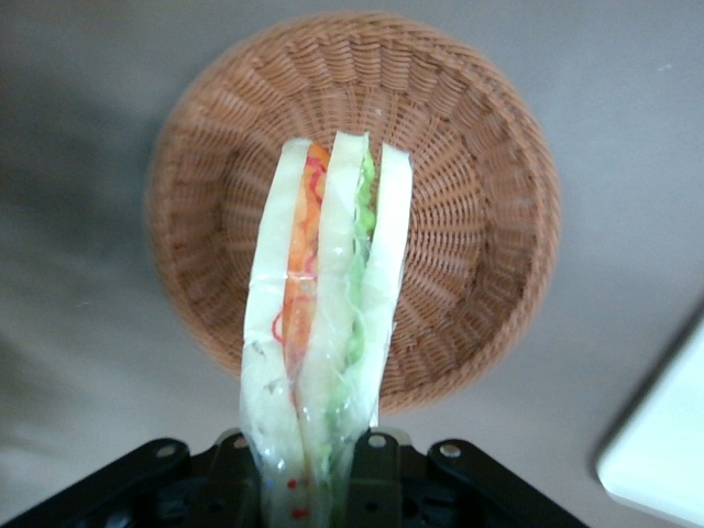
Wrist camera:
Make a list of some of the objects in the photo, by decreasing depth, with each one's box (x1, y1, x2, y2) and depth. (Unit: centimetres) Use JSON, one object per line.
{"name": "white rectangular object", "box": [596, 317, 704, 527], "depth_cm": 41.2}
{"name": "brown wicker basket", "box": [148, 12, 559, 411], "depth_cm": 33.7}

